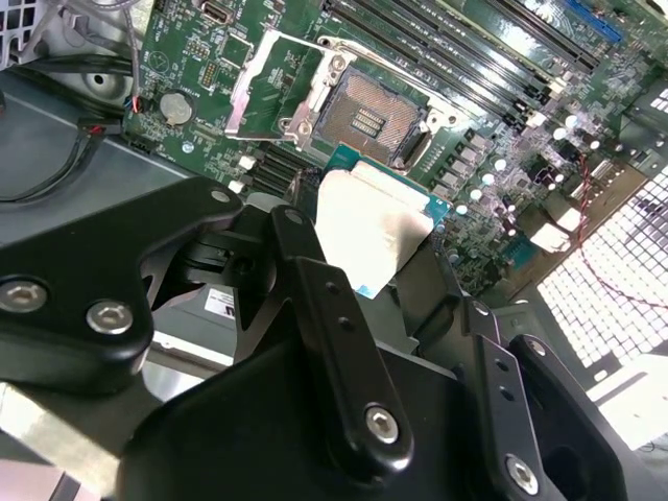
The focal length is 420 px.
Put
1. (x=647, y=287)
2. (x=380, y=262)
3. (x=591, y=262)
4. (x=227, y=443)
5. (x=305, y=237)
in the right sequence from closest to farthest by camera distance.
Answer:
1. (x=227, y=443)
2. (x=305, y=237)
3. (x=380, y=262)
4. (x=647, y=287)
5. (x=591, y=262)

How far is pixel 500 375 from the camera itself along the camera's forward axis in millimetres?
91

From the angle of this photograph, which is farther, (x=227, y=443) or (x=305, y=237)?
(x=305, y=237)

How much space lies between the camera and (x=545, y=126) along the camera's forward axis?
10.66 inches

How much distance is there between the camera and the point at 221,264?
10.7 centimetres

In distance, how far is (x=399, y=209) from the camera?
5.74 inches

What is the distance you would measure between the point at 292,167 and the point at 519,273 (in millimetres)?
192

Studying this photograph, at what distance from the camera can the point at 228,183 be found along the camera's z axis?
0.300 meters

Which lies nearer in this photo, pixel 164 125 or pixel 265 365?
pixel 265 365

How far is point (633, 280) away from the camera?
0.238m

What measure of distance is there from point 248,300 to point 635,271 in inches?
9.28

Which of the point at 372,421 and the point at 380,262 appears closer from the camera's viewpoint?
the point at 372,421

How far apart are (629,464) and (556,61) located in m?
0.236

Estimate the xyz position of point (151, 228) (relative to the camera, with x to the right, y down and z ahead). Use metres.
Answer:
(-0.037, -0.004, 0.085)

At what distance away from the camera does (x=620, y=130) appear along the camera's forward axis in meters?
0.273

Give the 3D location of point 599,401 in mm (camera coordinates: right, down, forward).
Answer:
(144, 83, 221)

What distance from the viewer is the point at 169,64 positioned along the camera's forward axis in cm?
25.3

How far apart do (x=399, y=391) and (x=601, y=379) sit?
0.202 meters

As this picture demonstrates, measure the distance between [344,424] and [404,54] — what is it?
236 mm

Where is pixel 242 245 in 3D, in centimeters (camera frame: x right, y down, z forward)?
(-2.3, 0.0, 10.6)

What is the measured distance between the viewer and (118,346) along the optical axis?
60mm

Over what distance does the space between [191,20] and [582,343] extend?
0.303 metres

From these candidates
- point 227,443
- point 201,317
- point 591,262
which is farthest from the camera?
point 591,262
